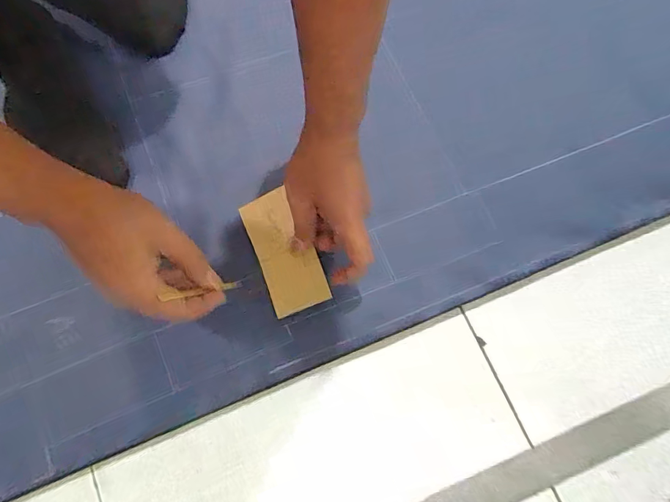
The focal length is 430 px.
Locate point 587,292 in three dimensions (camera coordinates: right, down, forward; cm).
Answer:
(25.6, 4.3, 48.3)

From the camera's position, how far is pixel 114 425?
0.397 m

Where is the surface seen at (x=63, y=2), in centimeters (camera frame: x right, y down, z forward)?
(-29.6, -27.0, 43.8)

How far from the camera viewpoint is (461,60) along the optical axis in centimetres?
120.2

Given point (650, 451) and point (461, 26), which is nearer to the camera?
point (650, 451)

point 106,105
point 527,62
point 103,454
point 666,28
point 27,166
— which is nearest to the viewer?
point 27,166

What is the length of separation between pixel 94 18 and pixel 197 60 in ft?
0.391

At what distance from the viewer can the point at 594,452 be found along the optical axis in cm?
46.0

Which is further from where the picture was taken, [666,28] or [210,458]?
[666,28]

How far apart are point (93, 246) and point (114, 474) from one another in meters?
0.241

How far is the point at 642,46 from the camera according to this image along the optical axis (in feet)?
3.105

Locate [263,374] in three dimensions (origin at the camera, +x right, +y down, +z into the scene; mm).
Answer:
(-71, 119, 413)

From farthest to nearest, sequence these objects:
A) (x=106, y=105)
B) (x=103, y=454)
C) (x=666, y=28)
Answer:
(x=666, y=28) → (x=106, y=105) → (x=103, y=454)

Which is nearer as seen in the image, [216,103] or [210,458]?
[210,458]

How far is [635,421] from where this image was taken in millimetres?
477

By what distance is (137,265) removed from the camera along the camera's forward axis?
0.950 feet

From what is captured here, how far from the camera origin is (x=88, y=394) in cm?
41.2

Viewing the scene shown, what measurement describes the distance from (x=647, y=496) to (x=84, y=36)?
73.8 centimetres

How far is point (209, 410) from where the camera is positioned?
1.321 feet

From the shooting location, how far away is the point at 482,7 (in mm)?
1160

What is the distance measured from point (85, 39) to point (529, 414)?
0.615 meters

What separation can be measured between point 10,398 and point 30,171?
0.289 m

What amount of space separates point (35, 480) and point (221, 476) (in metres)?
0.178
